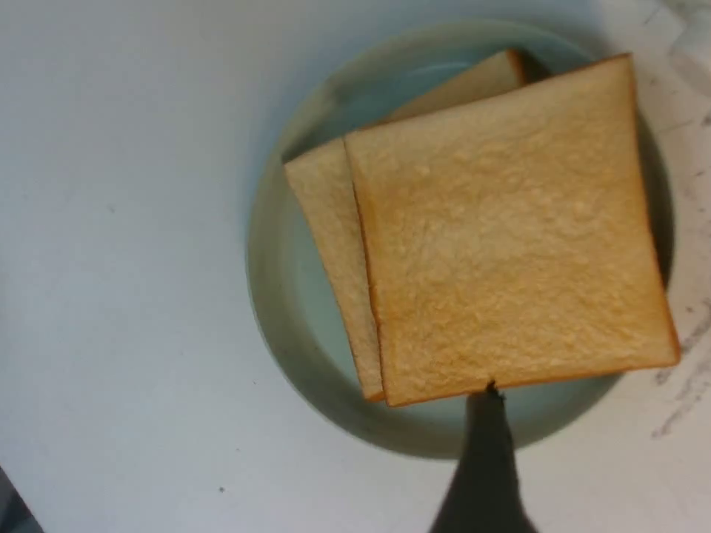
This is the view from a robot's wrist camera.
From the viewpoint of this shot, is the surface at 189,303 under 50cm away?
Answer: yes
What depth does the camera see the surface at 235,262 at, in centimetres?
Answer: 34.8cm
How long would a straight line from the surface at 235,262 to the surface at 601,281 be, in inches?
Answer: 7.2in
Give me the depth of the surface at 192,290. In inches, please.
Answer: 14.0in
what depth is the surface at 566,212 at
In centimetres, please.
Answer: 25.4cm
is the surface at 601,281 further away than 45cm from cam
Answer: no
